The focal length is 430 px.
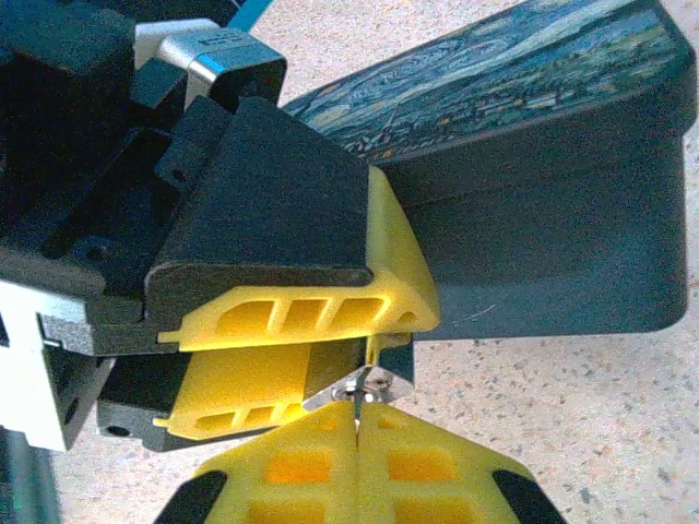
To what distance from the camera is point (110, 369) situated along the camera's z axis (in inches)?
4.25

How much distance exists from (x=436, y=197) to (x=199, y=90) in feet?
0.255

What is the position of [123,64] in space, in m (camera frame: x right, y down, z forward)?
(-0.042, -0.037, 0.078)

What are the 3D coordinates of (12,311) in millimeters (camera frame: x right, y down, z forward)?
(-53, 7, 66)

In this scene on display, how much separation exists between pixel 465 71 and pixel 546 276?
0.205ft

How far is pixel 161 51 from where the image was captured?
0.126 meters

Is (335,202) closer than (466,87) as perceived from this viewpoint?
Yes

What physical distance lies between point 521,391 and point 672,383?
0.175 feet

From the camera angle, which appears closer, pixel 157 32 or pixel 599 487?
pixel 157 32

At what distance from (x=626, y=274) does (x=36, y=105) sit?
5.14 inches

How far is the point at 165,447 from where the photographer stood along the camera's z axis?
0.109 m

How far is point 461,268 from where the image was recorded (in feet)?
0.412

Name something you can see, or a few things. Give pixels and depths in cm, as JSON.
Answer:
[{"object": "box", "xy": [513, 66], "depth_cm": 11.0}]

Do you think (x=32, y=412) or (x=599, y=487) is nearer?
(x=32, y=412)

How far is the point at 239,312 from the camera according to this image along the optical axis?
0.082 m

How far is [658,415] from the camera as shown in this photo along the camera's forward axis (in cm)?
15.4

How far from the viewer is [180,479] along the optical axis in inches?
10.39

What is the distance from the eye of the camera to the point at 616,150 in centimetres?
9.0
